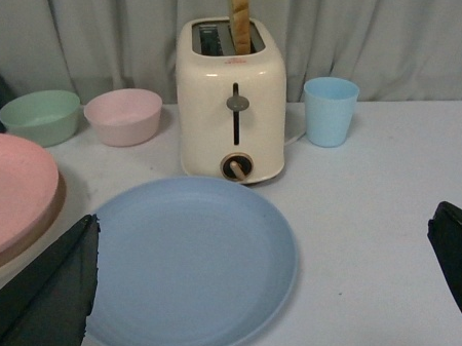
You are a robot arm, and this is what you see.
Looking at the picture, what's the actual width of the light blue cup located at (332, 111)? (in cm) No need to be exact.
7 cm
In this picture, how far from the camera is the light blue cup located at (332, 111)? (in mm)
560 mm
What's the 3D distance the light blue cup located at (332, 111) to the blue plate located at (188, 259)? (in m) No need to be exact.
0.28 m
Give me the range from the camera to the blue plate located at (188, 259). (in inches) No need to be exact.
16 in
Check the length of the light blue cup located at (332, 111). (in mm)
105 mm
